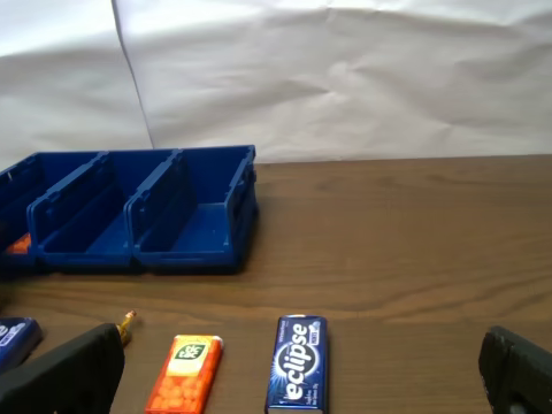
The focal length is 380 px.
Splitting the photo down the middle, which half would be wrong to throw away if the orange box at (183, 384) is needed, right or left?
Left
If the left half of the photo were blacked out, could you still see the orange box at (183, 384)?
No
